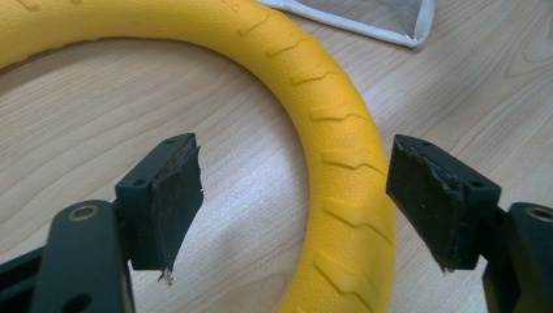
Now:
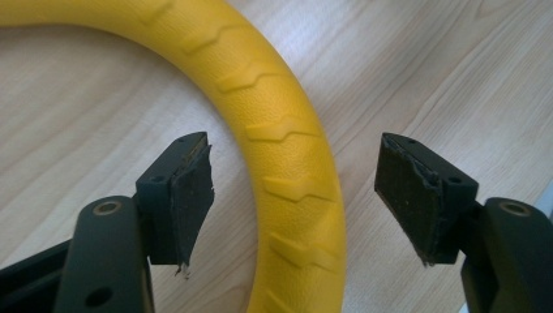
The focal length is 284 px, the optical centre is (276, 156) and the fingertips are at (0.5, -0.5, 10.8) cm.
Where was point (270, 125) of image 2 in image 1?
[333, 107]
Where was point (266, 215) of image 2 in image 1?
[322, 184]
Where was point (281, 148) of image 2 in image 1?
[341, 125]
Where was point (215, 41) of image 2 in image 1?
[295, 46]
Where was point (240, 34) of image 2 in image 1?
[313, 45]
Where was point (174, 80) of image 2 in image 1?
[244, 90]
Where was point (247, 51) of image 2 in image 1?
[317, 56]
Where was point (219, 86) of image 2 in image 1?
[292, 79]
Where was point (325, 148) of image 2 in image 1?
[377, 132]
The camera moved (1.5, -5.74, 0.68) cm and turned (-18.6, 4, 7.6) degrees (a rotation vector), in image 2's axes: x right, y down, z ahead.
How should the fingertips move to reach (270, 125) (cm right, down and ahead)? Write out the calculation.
Same point in image 1: (333, 107)
Lens distortion: small
With the camera's turn undone = (333, 107) rotated by (18.6, -4, -7.6) degrees = (304, -3)
Parallax in y = -3 - 125 = -128 px
Pixels from centre = -3 - 156 = -159 px
Depth = (focal length * move down - pixels from centre * move ahead) / parallax = (284 * (-5.74) - (-159) * 0.68) / (-128) = (-1630.16 - (-108.12)) / (-128) = -1522.04 / (-128) = 11.9 cm
Right of the camera = (x - centre x) * depth / focal length = (270 - 276) * 11.9 / 284 = -0.3 cm
Down from the camera = (y - centre y) * depth / focal length = (125 - 156) * 11.9 / 284 = -1.3 cm
From the fingertips = (right, down, depth) - fingertips = (-0.3, -1.3, 11.9) - (0.5, -0.5, 10.8) = (-0.8, -0.8, 1.1) cm
Would closing now pinch that exact spot? maybe
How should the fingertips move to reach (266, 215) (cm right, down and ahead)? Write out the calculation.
Same point in image 1: (322, 184)
Lens distortion: small
With the camera's turn undone = (322, 184) rotated by (18.6, -4, -7.6) degrees = (300, 86)
Parallax in y = 86 - 215 = -129 px
Pixels from centre = 86 - 156 = -70 px
Depth = (focal length * move down - pixels from centre * move ahead) / parallax = (284 * (-5.74) - (-70) * 0.68) / (-129) = (-1630.16 - (-47.6)) / (-129) = -1582.56 / (-129) = 12.3 cm
Right of the camera = (x - centre x) * depth / focal length = (266 - 276) * 12.3 / 284 = -0.4 cm
Down from the camera = (y - centre y) * depth / focal length = (215 - 156) * 12.3 / 284 = 2.6 cm
From the fingertips = (right, down, depth) - fingertips = (-0.4, 2.6, 12.3) - (0.5, -0.5, 10.8) = (-0.9, 3.1, 1.5) cm
Would closing now pinch that exact spot? no
